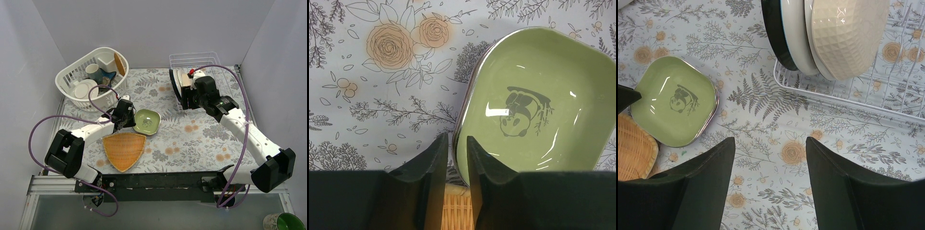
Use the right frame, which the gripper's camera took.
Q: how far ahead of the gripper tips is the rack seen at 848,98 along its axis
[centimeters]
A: 17.1 centimeters.
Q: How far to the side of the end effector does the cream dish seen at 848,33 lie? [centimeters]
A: 8.1 centimeters to the right.
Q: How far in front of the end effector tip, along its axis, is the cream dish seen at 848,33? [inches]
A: 4.4 inches.
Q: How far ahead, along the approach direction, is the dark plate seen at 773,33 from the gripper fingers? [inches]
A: 5.1 inches.
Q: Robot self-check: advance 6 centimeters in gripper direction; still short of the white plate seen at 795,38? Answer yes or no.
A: Yes.
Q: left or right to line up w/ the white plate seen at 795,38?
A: Right.
